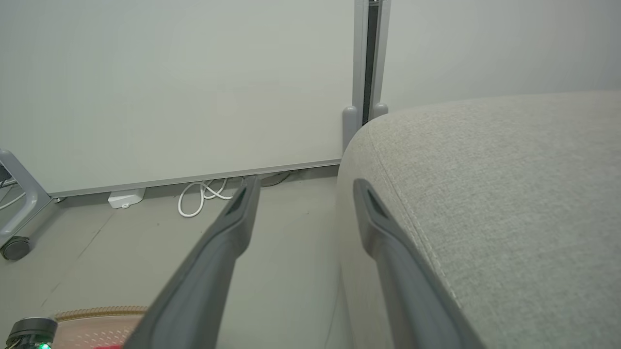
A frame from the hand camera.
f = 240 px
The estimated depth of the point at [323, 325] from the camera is 0.441 m.
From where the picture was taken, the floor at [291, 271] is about 0.533 m away.
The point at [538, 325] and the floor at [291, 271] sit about 0.472 m from each other.
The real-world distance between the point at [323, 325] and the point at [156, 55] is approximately 0.660 m.
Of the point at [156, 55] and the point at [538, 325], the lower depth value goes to the point at [538, 325].
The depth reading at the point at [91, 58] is 0.502 m.
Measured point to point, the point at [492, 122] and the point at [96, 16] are 0.715 m apart.
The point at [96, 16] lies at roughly 0.457 m from the camera.
